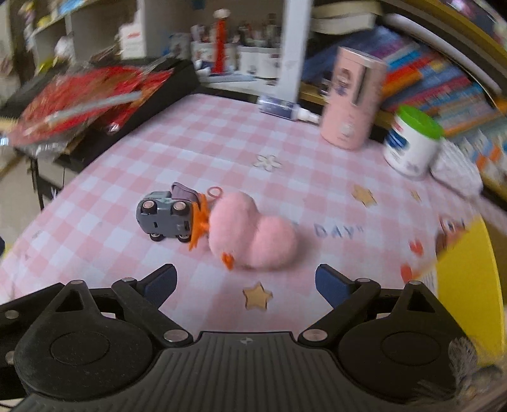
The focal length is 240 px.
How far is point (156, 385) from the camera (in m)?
0.037
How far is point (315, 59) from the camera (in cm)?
42.5
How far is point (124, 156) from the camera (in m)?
0.325
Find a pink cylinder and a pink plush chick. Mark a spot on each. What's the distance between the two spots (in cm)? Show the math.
Pink cylinder: at (360, 73), depth ~ 27.4 cm
Pink plush chick: at (245, 238), depth ~ 18.9 cm
Difference across the image ~ 27.8 cm
Depth difference = 27.4 - 18.9 = 8.5 cm
Total distance = sqrt(difference across the image**2 + depth difference**2) = sqrt(27.8**2 + 8.5**2) = 29.1 cm
